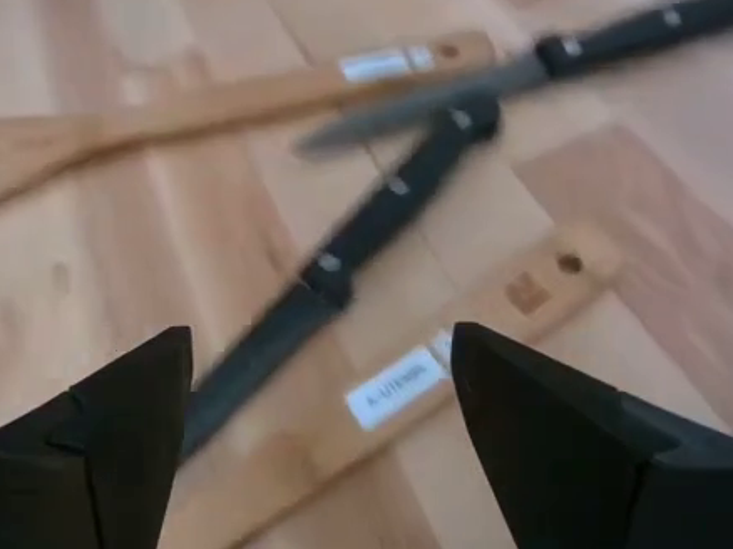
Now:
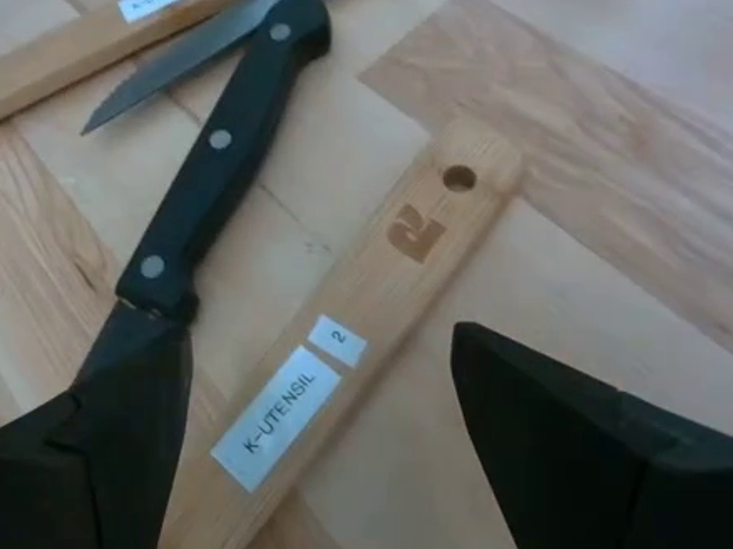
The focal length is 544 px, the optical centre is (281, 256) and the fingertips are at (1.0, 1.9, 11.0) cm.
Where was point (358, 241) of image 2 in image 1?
[480, 287]
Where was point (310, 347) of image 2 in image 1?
[428, 347]
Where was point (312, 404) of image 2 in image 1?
[420, 386]
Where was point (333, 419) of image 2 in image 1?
[435, 400]
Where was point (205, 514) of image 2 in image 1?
[329, 436]
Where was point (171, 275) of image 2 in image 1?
[342, 273]
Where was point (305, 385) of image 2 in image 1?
[418, 372]
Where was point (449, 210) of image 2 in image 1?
[557, 284]
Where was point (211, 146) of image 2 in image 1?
[391, 190]
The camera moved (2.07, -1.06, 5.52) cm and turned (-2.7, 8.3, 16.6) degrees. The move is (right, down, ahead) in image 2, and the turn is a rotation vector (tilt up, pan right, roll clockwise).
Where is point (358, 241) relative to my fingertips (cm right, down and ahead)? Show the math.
Same point in image 1: (480, 287)
Lens distortion: small
Corrected for the turn = (480, 287) rotated by (2.7, -8.3, -16.6) degrees = (393, 216)
Shift in x = 393 - 358 = 35 px
Pixels from centre = 393 - 281 = 112 px
Depth = (focal length * move right - pixels from centre * move ahead) / shift = (544 * 2.07 - 112 * 5.52) / 35 = (1126.08 - 618.24) / 35 = 507.84 / 35 = 14.5 cm
Right of the camera = (x - centre x) * depth / focal length = (358 - 281) * 14.5 / 544 = 2.1 cm
Down from the camera = (y - centre y) * depth / focal length = (241 - 256) * 14.5 / 544 = -0.4 cm
From the fingertips = (right, down, depth) - fingertips = (2.1, -0.4, 14.5) - (1.0, 1.9, 11.0) = (1.1, -2.3, 3.5) cm
Is that point where the fingertips would close? no
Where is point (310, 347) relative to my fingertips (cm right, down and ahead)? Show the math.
Same point in image 1: (428, 347)
Lens distortion: small
Corrected for the turn = (428, 347) rotated by (2.7, -8.3, -16.6) degrees = (362, 286)
Shift in y = 286 - 347 = -61 px
Pixels from centre = 286 - 256 = 30 px
Depth = (focal length * move down - pixels from centre * move ahead) / shift = (544 * (-1.06) - 30 * 5.52) / (-61) = (-576.64 - 165.6) / (-61) = -742.24 / (-61) = 12.2 cm
Right of the camera = (x - centre x) * depth / focal length = (310 - 281) * 12.2 / 544 = 0.7 cm
Down from the camera = (y - centre y) * depth / focal length = (347 - 256) * 12.2 / 544 = 2.0 cm
From the fingertips = (right, down, depth) - fingertips = (0.7, 2.0, 12.2) - (1.0, 1.9, 11.0) = (-0.3, 0.1, 1.2) cm
Is that point where the fingertips would close? maybe
